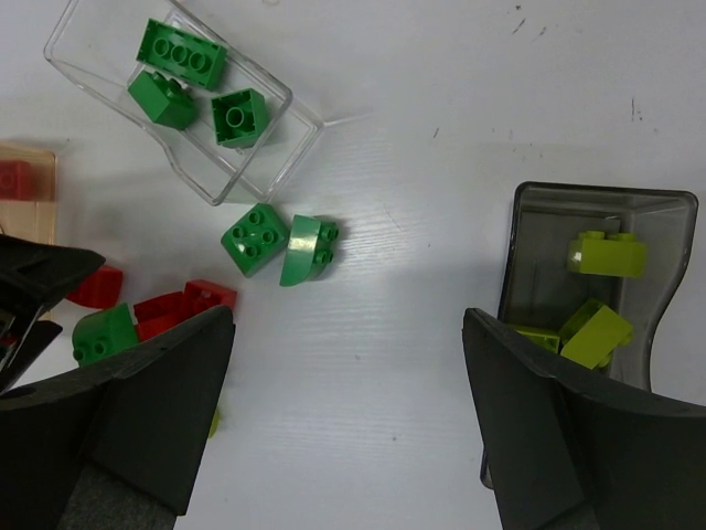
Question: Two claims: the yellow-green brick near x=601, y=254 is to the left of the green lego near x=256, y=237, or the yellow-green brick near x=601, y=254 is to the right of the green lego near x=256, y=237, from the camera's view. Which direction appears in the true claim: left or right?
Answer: Right

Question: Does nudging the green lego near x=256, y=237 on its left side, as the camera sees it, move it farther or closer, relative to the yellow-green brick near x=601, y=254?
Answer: Closer

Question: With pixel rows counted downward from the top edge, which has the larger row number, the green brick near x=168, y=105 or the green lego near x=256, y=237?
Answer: The green lego

